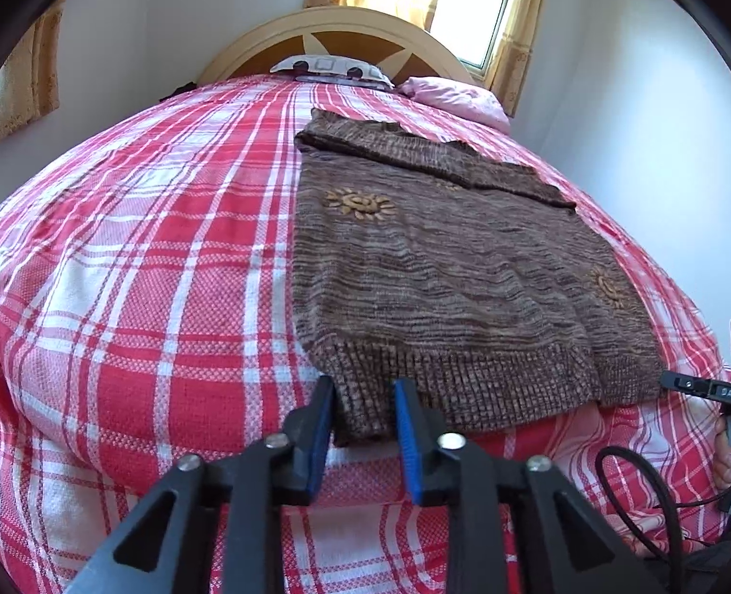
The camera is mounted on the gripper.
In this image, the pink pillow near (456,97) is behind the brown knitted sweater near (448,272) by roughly 1.002 metres.
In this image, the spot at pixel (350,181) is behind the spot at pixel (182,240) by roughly 0.099 metres.
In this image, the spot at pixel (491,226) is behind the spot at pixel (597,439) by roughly 0.118 metres.
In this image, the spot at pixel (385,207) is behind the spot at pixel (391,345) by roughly 0.097 metres.
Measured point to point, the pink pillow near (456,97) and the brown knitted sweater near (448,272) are 1.472 metres apart.
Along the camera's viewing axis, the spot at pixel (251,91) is 0.752 metres out.
